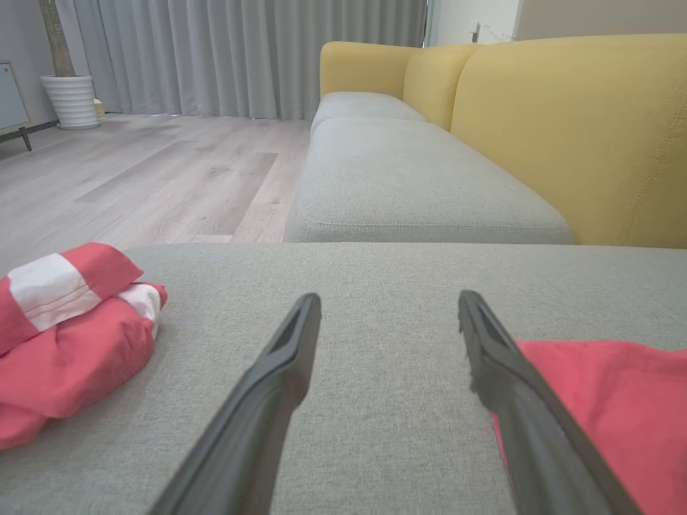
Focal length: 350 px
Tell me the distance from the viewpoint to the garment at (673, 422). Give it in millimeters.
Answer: around 171 mm
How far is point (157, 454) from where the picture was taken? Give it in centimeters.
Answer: around 21.1 cm
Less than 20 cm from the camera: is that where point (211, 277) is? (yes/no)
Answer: no
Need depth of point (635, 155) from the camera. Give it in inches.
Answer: around 21.7 in
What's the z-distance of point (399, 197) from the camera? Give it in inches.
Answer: around 26.2 in
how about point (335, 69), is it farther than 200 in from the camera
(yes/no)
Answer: no
